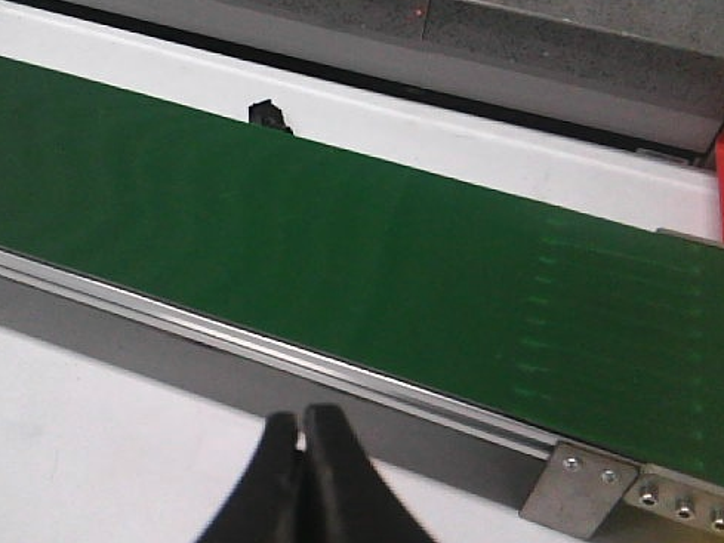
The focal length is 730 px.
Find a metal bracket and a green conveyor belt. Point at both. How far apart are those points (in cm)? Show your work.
Metal bracket: at (584, 483), depth ≈ 31.8 cm
Green conveyor belt: at (625, 339), depth ≈ 34.6 cm
Gap in the image plane ≈ 6.7 cm
Depth gap = 34.6 - 31.8 = 2.8 cm
Distance = √(gap in the image plane² + depth gap²) = √(6.7² + 2.8²) = 7.3 cm
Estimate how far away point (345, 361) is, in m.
0.329
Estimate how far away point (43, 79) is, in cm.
47.3
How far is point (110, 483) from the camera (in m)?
0.358
